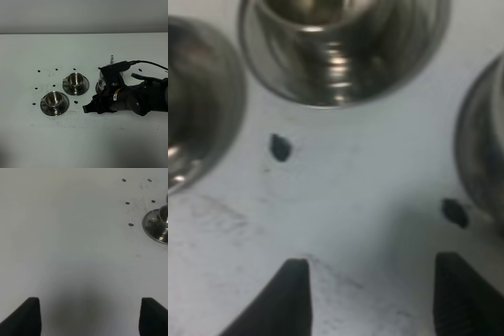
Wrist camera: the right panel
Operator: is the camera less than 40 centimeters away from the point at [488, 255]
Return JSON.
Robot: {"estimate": true}
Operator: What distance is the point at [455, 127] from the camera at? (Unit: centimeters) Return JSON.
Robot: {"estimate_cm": 17.9}
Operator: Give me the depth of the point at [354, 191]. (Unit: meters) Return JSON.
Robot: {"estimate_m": 0.182}
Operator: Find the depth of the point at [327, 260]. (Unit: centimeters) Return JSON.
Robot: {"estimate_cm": 17.8}
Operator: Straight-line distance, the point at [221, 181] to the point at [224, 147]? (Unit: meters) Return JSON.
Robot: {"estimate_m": 0.016}
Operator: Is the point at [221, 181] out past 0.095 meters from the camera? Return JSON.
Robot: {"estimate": true}
